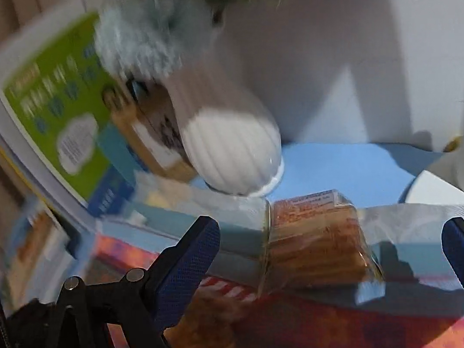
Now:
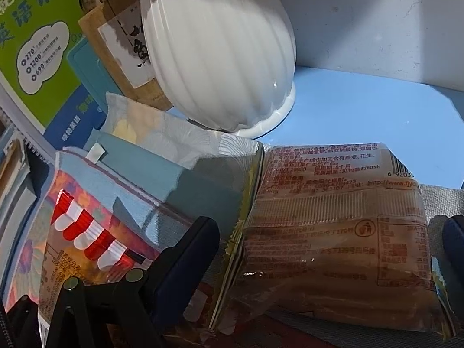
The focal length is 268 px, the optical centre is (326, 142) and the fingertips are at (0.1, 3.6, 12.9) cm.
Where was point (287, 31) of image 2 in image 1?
[273, 126]
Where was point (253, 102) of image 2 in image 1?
[259, 174]
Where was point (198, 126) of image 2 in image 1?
[222, 193]
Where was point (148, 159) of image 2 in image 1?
[185, 219]
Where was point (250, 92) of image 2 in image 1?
[257, 168]
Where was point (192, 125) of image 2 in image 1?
[216, 192]
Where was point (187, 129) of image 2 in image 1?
[212, 196]
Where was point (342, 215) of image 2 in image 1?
[315, 227]
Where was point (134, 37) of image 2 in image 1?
[161, 132]
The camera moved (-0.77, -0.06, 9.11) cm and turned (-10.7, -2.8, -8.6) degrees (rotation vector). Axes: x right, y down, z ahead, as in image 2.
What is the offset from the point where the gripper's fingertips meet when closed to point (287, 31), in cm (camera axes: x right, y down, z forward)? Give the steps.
Match in image 1: (273, 126)
Lens distortion: too large to triangulate
Depth by eye ≈ 14.4 cm
Right of the camera ≈ -2.2 cm
Down from the camera ≈ -6.4 cm
From the fingertips = (right, down, depth) - fingertips = (-2.2, -6.4, 14.4) - (0.1, 3.6, 12.9) = (-2.3, -10.0, 1.5) cm
Between the fingers? no
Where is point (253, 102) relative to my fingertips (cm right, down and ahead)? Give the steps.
Match in image 1: (259, 174)
Lens distortion: small
Without the rotation = (259, 174) rotated by (10.7, 2.8, 8.6) degrees = (273, 115)
Parallax in x = 273 - 253 = 20 px
Pixels from centre = 273 - 326 = -53 px
Depth = (focal length · move right - pixels from centre · move ahead) / parallax = (268 · (-0.77) - (-53) · 9.11) / 20 = (-206.36 - (-482.83)) / 20 = 276.47 / 20 = 13.8 cm
Right of the camera = (x - centre x) · depth / focal length = (253 - 326) · 13.8 / 268 = -3.8 cm
Down from the camera = (y - centre y) · depth / focal length = (102 - 142) · 13.8 / 268 = -2.1 cm
From the fingertips = (right, down, depth) - fingertips = (-3.8, -2.1, 13.8) - (0.1, 3.6, 12.9) = (-3.9, -5.7, 0.9) cm
Between the fingers? no
